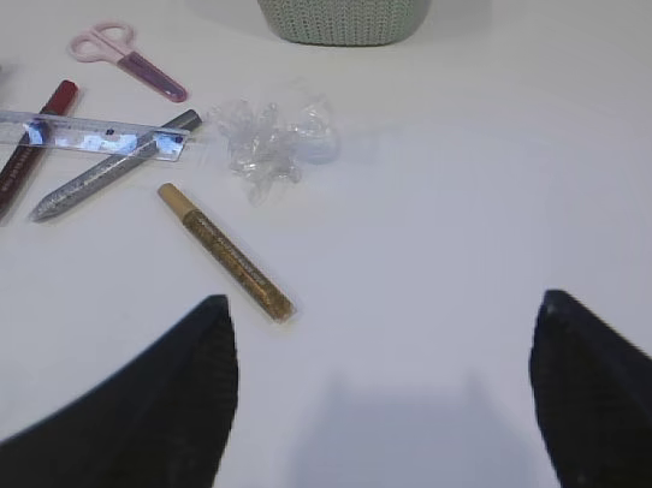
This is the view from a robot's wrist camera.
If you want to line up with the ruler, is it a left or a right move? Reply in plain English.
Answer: For alignment with the ruler, the direction of travel is left.
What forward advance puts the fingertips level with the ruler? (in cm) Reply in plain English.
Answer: Along where the gripper points, the separation between its tips and the ruler is 31.3 cm.
